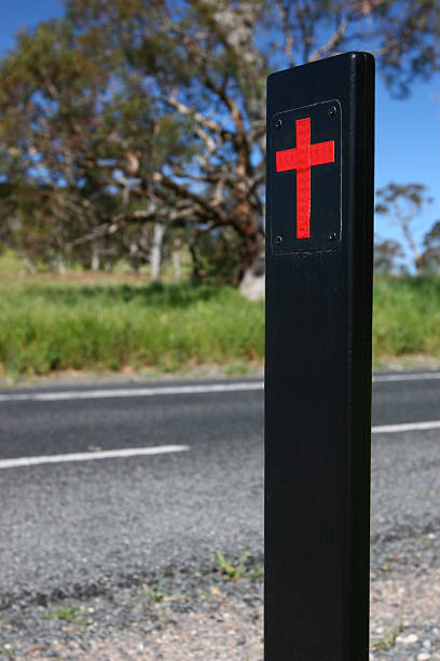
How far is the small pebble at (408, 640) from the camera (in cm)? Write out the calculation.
Endpoints: (396, 642), (418, 638)
True size ≈ 9.1 cm
Size in pixels = √((418 - 396)² + (642 - 638)²) = 22 px
Focal length ≈ 640 px
Distance = focal length × true size / size in pixels = 640 × 9.1 / 22 = 264.7 cm
